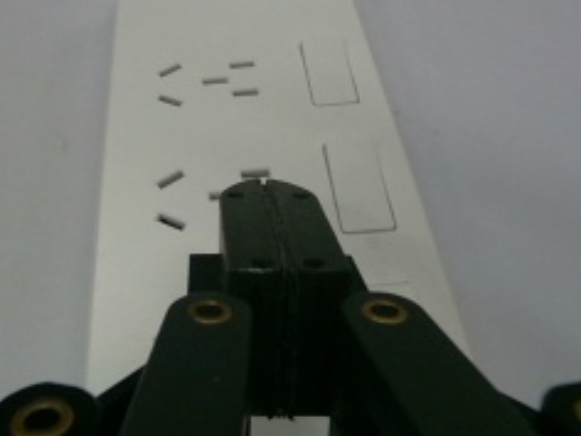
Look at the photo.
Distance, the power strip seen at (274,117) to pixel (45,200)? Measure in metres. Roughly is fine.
0.08
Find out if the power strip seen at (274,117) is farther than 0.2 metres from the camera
No.
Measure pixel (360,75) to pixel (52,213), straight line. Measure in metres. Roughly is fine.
0.11
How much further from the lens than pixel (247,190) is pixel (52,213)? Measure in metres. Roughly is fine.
0.06
